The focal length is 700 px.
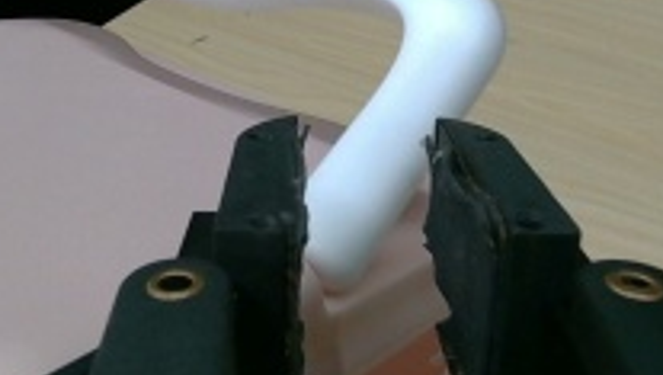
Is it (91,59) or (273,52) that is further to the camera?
(273,52)

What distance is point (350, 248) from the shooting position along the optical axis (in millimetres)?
103

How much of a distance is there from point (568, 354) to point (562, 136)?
365 millimetres

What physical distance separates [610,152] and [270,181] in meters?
0.362

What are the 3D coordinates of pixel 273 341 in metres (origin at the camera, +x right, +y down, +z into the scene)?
(-0.006, 0.016, 0.075)

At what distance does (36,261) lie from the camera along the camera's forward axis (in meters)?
0.123

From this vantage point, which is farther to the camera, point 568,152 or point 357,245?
point 568,152

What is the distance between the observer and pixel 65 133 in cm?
18.2

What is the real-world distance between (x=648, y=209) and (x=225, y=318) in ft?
1.154

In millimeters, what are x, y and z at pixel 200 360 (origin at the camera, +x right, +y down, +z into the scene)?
(-11, 14, 59)

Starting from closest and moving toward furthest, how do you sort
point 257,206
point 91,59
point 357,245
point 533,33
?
1. point 257,206
2. point 357,245
3. point 91,59
4. point 533,33

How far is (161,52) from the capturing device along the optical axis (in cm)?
56.3

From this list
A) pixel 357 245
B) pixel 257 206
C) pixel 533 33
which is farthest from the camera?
pixel 533 33

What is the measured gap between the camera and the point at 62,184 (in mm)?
160

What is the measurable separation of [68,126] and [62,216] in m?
0.050

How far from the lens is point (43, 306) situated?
0.354 feet

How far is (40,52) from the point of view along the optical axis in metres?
0.229

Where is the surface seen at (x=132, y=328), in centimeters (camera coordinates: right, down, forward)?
(-1.8, 1.2, 6.2)

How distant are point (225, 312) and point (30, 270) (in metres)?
0.068

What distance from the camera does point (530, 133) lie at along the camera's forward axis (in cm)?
42.5

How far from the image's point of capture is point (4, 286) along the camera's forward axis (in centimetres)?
11.3

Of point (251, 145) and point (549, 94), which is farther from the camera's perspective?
point (549, 94)
